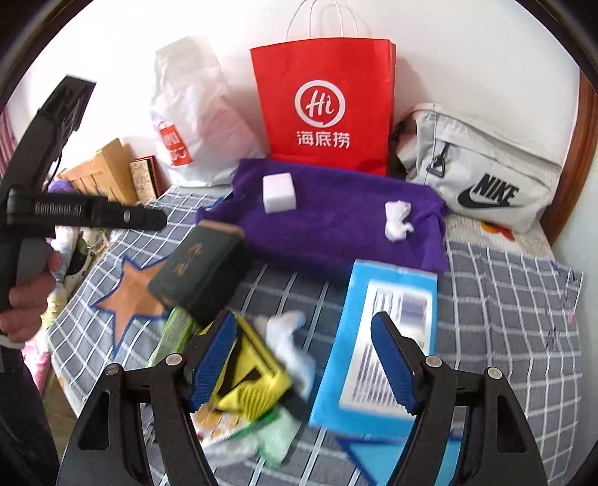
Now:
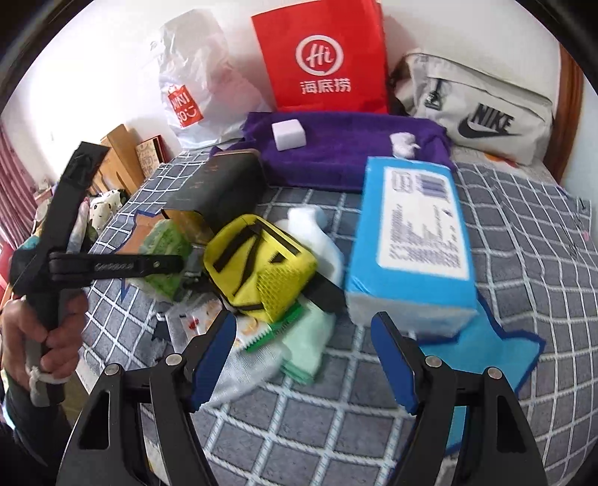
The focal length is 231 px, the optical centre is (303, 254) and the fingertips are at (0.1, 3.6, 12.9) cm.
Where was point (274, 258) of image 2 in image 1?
[252, 370]
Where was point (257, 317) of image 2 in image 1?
[239, 415]
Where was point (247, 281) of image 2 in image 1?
[229, 392]
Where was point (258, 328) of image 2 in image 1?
[239, 422]
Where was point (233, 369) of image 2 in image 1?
[218, 449]
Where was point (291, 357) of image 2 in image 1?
[265, 446]
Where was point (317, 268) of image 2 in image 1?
[289, 387]
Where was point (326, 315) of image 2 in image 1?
[295, 420]
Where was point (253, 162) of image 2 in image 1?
[237, 245]
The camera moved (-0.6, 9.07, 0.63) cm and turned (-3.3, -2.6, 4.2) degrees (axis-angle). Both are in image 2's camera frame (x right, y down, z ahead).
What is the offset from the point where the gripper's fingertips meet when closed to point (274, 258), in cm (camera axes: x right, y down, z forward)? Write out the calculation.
Same point in image 1: (252, 370)
Lens distortion: too large to triangulate
Depth by eye: about 18.0 cm
Right of the camera = (x - centre x) * depth / focal length = (274 - 303) * 18.0 / 231 = -2.3 cm
Down from the camera = (y - centre y) * depth / focal length = (258 - 254) * 18.0 / 231 = 0.3 cm
Offset = (right, down, depth) - fingertips = (-2.3, 0.3, 18.0) - (0.1, 3.6, 12.9) = (-2.4, -3.3, 5.1) cm
Between the fingers? no
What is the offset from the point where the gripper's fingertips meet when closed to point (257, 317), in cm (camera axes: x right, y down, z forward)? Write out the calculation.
Same point in image 1: (239, 415)
Lens distortion: too large to triangulate
Depth by eye: about 16.6 cm
Right of the camera: about -3.4 cm
Down from the camera: about 4.7 cm
Offset = (right, down, depth) - fingertips = (-3.4, 4.7, 16.6) - (0.1, 3.6, 12.9) = (-3.5, 1.1, 3.7) cm
Between the fingers? no
